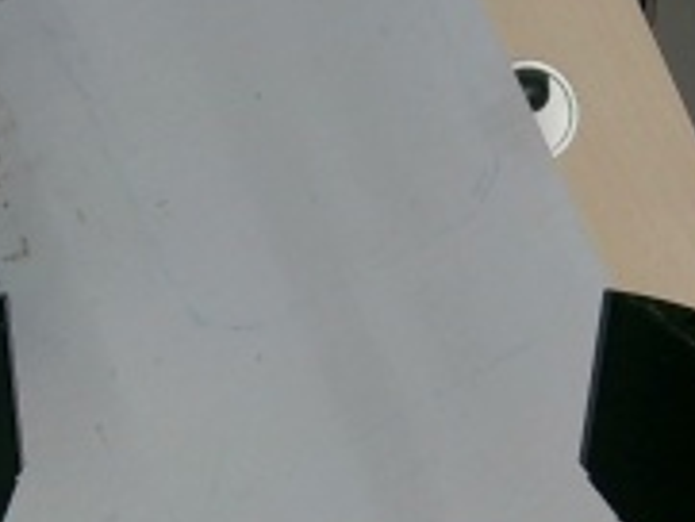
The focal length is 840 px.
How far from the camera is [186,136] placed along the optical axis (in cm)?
40.0

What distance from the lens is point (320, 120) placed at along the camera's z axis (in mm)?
418

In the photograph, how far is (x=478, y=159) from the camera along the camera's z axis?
17.23 inches

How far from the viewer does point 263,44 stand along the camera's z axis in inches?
16.20

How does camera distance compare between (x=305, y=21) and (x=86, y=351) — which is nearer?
(x=86, y=351)

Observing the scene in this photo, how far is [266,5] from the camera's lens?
412mm

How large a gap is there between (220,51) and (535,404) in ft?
0.78

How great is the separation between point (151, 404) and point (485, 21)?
25.4cm

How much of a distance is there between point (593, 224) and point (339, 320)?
145mm

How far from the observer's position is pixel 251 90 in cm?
40.9

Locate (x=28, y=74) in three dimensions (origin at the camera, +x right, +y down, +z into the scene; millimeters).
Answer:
(-151, -89, 381)

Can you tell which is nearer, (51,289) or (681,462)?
(681,462)

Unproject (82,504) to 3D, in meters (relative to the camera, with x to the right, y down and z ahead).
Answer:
(-0.127, 0.118, 0.382)

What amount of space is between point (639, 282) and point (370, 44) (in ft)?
0.62

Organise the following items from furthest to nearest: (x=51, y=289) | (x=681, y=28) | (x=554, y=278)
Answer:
(x=681, y=28), (x=554, y=278), (x=51, y=289)

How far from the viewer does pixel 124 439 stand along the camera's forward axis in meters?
0.39

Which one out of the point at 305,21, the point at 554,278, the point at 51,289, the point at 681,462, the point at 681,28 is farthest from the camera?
the point at 681,28

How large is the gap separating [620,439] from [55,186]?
1.090 ft

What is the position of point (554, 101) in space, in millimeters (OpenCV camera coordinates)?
(105, -83, 461)

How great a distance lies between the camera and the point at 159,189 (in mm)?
396

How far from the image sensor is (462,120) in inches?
17.16

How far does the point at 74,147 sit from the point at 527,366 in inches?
9.92

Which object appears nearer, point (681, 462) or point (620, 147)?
point (681, 462)
